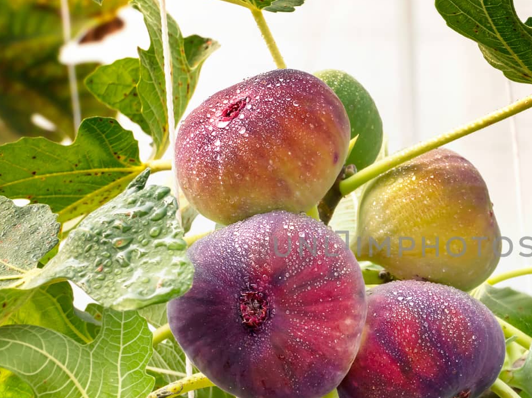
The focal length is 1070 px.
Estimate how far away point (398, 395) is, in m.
0.279
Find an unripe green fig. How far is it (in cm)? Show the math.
Location: (430, 222)
Edge pixels: (363, 197), (501, 247)
Apparent size = sqrt((501 - 363)^2 + (247 - 197)^2) = 147 px
True size ≈ 4.3 cm
Depth = focal length * true size / apparent size = 1070 * 4.3 / 147 = 31.3 cm
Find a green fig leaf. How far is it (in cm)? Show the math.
Location: (149, 77)
Edge pixels: (137, 122), (173, 18)
Apparent size = sqrt((173 - 137)^2 + (122 - 18)^2) = 110 px
True size ≈ 3.9 cm
Depth = focal length * true size / apparent size = 1070 * 3.9 / 110 = 37.9 cm
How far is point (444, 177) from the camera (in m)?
0.314
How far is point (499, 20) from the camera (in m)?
0.288
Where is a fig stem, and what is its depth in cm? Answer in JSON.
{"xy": [442, 140], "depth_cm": 30.2}
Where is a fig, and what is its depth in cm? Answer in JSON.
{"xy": [272, 309], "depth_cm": 26.6}
